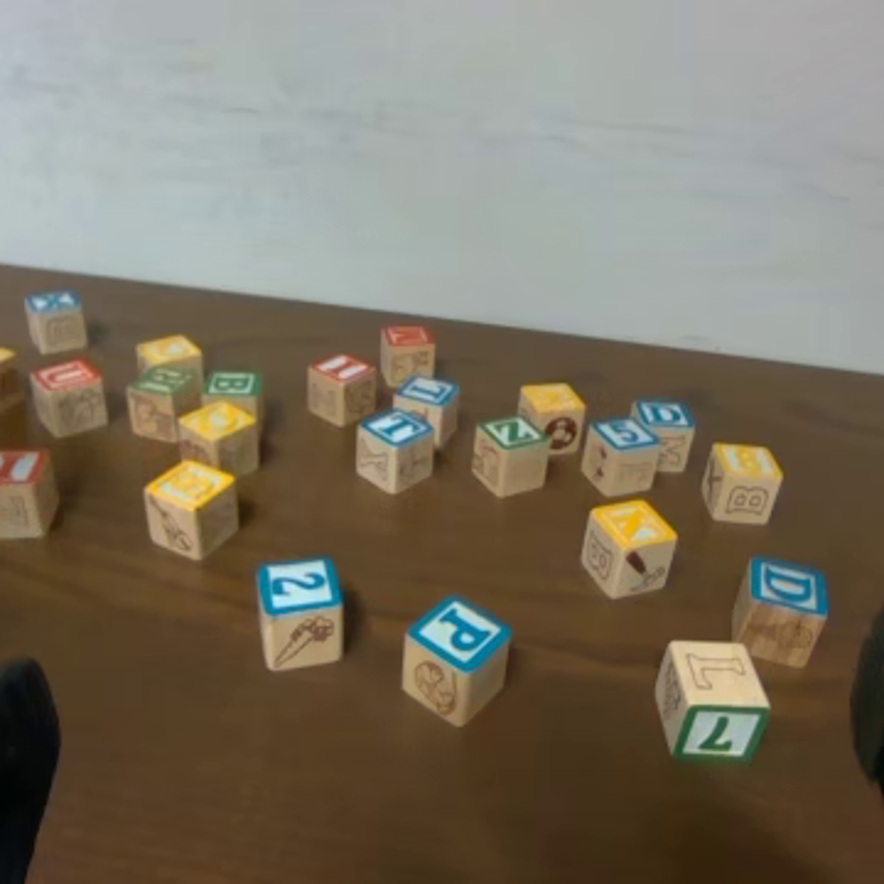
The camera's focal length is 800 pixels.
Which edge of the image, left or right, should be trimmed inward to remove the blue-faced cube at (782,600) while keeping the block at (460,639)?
Right.

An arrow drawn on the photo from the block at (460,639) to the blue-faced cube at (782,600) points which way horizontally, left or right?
Right.

